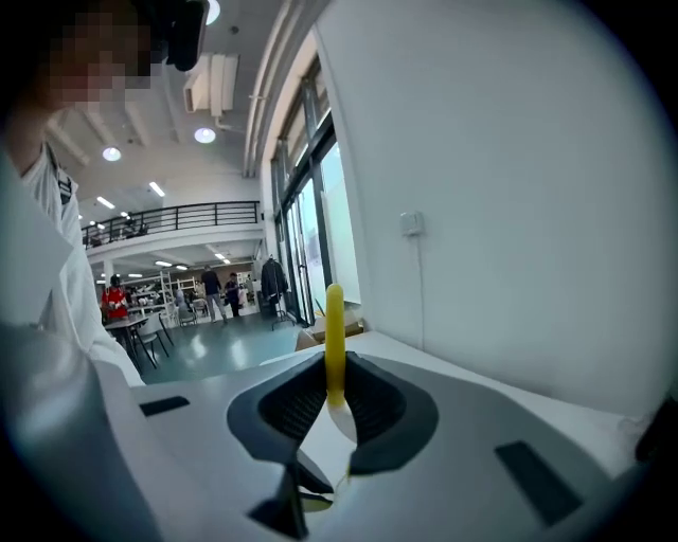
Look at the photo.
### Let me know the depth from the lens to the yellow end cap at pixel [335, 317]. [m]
0.10

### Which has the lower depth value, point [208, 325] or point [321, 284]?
point [321, 284]

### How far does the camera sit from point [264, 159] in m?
3.81

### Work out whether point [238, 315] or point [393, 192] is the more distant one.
point [238, 315]

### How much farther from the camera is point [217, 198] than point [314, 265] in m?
1.56

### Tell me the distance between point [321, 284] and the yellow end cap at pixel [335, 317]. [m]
2.08

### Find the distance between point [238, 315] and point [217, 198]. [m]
3.73

